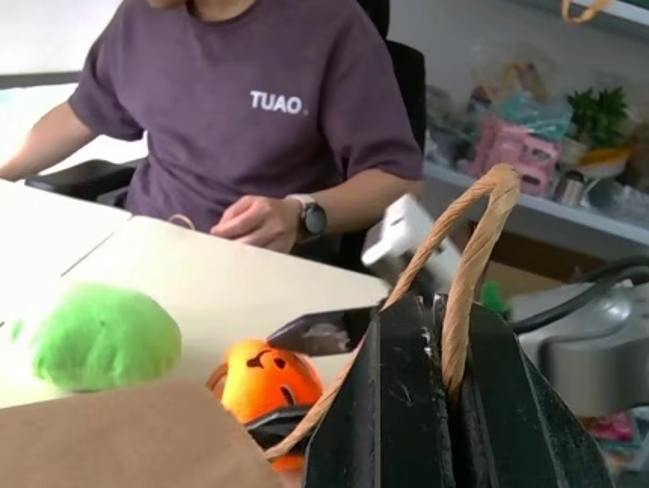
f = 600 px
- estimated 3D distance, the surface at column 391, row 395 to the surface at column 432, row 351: 1.1 cm.
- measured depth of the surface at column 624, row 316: 28.3 cm.
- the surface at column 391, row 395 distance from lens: 6.4 cm.
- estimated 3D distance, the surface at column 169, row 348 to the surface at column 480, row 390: 33.1 cm.
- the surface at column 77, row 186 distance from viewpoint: 97.7 cm.
